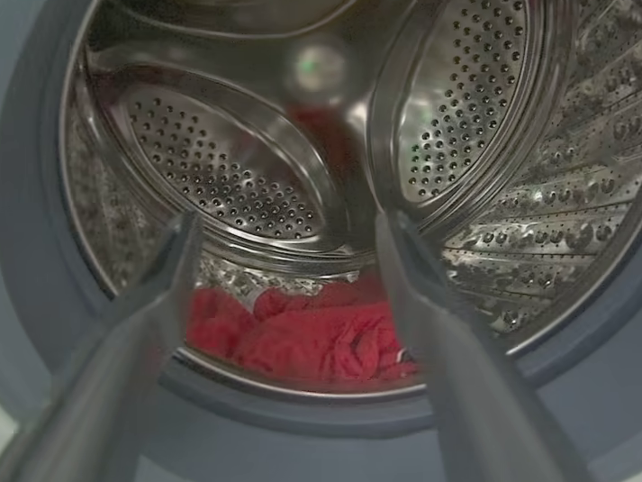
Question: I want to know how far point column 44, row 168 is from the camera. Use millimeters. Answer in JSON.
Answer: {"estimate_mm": 187}

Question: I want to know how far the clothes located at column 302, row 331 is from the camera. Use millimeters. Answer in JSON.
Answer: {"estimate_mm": 374}

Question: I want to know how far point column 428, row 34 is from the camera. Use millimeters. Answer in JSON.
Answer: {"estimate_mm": 476}

